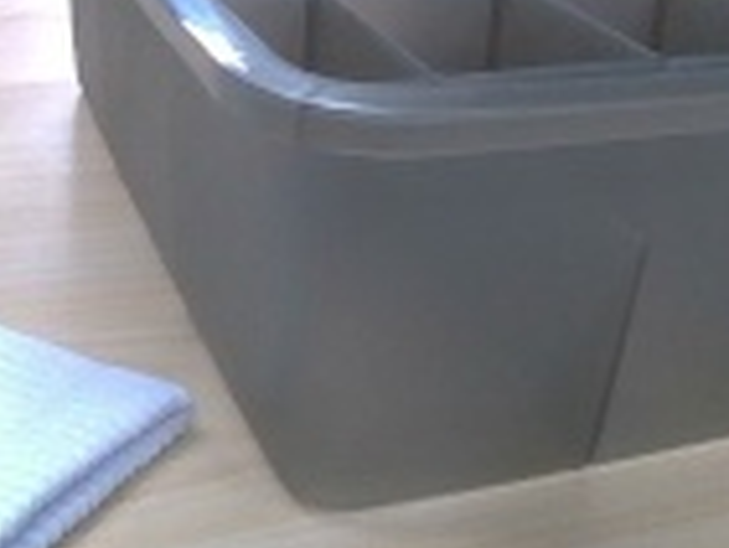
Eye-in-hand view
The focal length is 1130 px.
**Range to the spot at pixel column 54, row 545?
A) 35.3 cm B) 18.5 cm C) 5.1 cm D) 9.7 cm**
B)

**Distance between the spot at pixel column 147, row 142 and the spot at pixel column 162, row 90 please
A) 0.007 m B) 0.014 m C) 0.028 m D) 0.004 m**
C)

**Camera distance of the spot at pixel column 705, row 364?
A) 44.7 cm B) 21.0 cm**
B)

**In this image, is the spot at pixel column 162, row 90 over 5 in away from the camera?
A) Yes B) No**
A)

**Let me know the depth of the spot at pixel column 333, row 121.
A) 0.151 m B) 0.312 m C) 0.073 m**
A)

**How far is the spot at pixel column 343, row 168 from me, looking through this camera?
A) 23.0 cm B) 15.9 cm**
B)

